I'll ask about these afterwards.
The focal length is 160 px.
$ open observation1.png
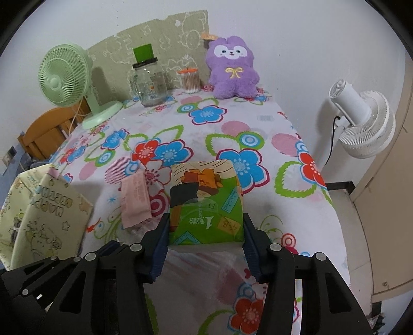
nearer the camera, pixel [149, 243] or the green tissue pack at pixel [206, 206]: pixel [149, 243]
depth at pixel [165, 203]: 0.19 m
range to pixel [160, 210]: 0.18 m
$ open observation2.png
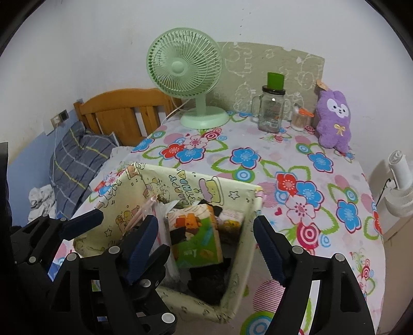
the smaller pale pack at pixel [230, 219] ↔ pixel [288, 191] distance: 0.17 m
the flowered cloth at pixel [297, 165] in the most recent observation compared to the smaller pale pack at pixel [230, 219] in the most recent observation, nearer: the smaller pale pack
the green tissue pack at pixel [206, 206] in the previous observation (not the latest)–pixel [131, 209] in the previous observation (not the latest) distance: 0.11 m
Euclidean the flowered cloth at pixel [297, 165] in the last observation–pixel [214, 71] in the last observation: 0.31 m
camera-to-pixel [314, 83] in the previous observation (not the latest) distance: 0.42 m
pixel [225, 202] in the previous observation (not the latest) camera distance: 0.11 m
